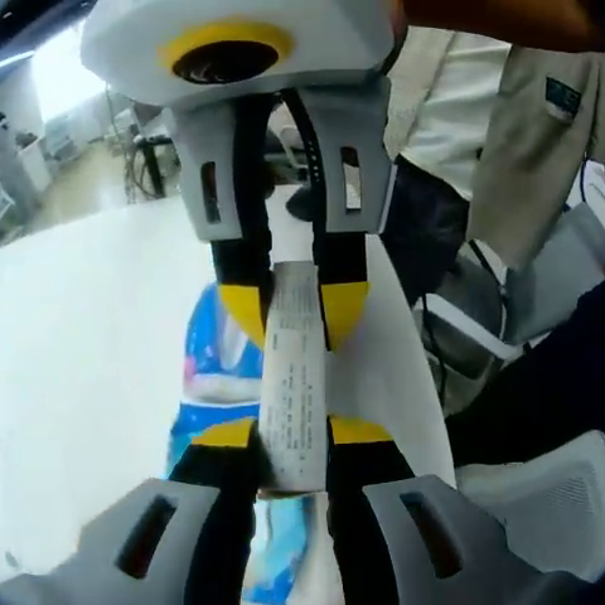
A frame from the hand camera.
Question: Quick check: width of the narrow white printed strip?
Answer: Best guess: 27 millimeters.

